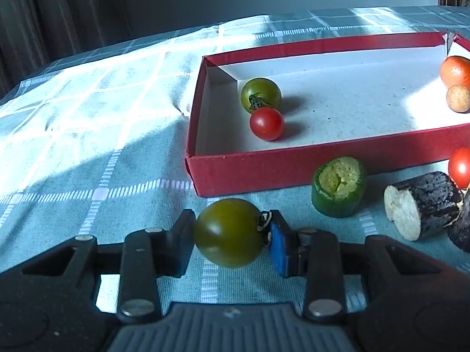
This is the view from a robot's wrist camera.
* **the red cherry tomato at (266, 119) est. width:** 26mm
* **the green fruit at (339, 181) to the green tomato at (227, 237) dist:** 73mm
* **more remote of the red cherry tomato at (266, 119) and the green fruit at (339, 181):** the red cherry tomato
